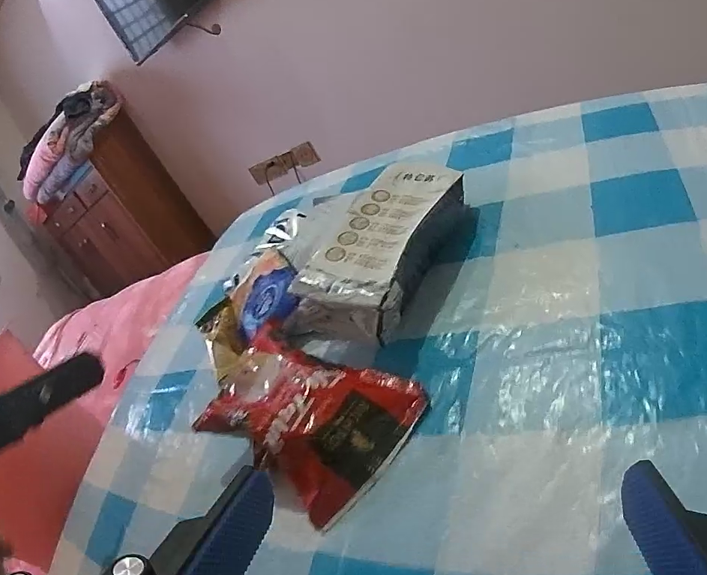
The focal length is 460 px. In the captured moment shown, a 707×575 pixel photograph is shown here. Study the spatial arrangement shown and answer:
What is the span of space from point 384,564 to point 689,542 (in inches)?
4.78

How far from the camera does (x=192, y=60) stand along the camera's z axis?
1594 mm

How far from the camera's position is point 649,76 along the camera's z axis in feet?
3.370

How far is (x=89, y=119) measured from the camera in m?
1.701

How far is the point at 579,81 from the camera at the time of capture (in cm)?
114.6

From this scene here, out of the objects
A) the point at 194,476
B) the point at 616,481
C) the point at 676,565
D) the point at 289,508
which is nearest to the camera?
the point at 676,565

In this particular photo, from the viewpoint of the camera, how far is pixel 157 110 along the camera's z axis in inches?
72.46

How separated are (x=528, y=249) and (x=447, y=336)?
2.67 inches

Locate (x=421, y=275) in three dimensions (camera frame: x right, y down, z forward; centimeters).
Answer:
(3.9, -0.7, 26.6)

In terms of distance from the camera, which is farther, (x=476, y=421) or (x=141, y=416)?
(x=141, y=416)

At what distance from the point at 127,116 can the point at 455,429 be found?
2.253 meters

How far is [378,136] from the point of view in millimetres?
1569

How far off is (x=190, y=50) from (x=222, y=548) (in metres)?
1.888

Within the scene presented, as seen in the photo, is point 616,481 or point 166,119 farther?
point 166,119

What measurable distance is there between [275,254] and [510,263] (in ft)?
0.544

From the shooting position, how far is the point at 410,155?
41.6 cm

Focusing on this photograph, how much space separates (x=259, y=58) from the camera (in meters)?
1.505

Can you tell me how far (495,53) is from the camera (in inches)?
47.22

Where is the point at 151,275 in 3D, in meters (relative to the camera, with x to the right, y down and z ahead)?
(-1.043, -0.087, 2.205)

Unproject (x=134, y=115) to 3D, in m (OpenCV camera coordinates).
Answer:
(-1.062, -0.817, 1.900)

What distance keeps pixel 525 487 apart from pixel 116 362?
827 mm

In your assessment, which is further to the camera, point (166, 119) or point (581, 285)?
point (166, 119)

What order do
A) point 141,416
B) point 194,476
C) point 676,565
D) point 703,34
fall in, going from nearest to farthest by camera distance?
point 676,565 < point 194,476 < point 141,416 < point 703,34
